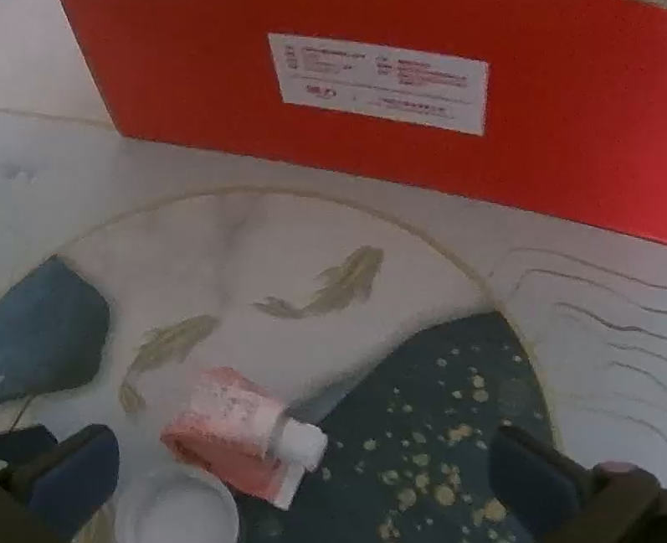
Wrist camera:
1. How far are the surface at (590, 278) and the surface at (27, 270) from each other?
about 23.5 cm
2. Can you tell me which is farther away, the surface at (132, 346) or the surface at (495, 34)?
the surface at (132, 346)
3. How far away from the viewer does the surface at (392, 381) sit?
about 20.7 cm
